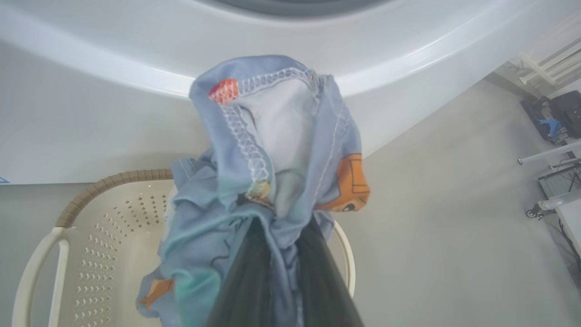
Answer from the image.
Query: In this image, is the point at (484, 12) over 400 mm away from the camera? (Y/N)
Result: N.
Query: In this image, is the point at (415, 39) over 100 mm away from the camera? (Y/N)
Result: Y.
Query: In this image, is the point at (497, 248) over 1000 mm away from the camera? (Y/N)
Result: N.
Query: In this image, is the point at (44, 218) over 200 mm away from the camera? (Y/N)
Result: Y.
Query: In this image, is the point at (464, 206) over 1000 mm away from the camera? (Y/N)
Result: N.
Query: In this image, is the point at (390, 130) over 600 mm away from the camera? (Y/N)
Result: N.
